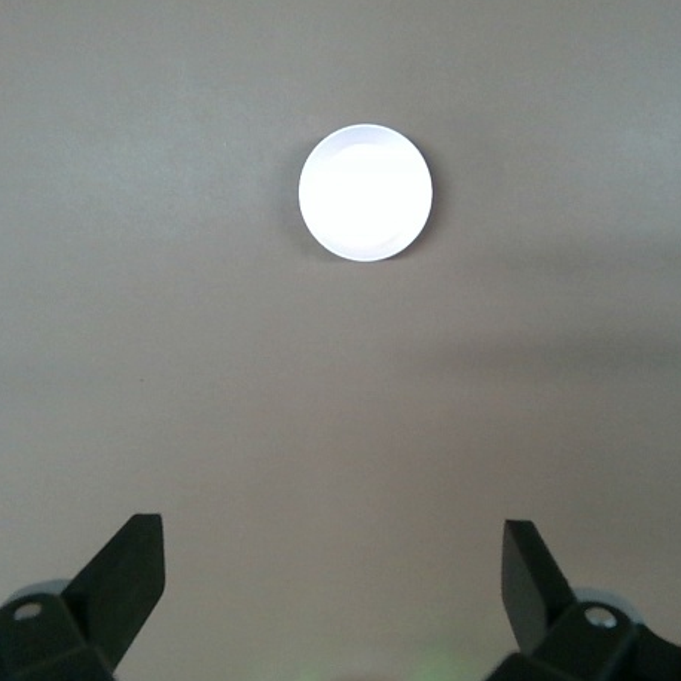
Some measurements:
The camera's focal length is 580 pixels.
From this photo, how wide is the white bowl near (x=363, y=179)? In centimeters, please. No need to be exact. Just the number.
12
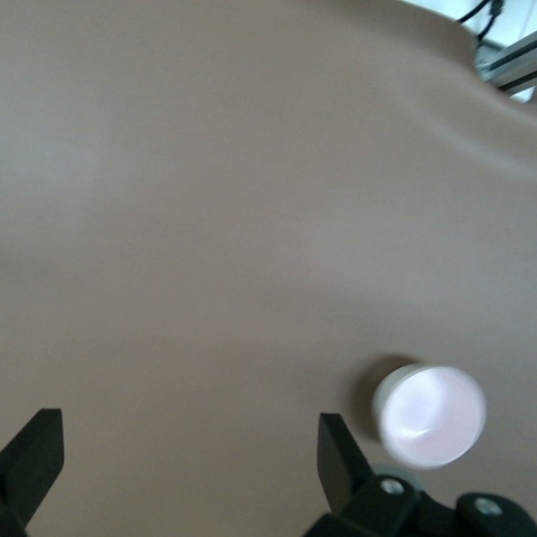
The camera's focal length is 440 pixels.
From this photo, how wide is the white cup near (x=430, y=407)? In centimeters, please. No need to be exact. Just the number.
13
